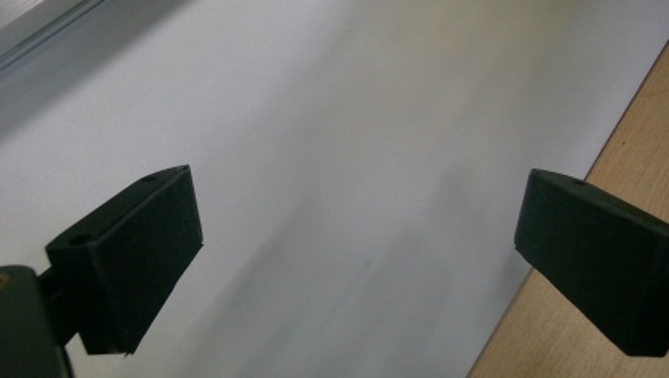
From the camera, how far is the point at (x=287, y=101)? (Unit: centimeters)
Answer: ~15.6 centimeters
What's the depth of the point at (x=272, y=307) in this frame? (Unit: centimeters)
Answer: ~11.8 centimeters
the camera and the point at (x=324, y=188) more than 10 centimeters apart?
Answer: yes
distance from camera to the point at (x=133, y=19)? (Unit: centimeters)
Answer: ~18.5 centimeters
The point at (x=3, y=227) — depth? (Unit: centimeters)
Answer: ~13.8 centimeters
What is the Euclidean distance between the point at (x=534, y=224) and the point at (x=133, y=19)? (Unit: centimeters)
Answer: ~21.4 centimeters
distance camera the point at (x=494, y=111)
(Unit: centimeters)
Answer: ~14.7 centimeters
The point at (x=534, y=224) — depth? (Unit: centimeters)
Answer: ~8.5 centimeters
